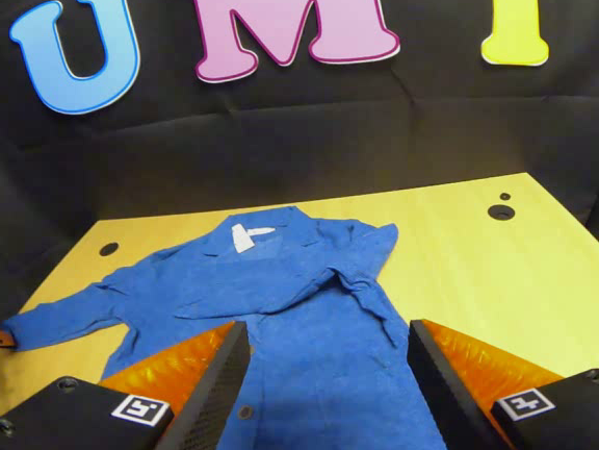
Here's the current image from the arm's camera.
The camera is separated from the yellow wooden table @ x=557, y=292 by 374 mm.
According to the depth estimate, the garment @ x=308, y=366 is 378 mm from the camera.
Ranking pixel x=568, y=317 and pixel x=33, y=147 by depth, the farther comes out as pixel x=33, y=147.
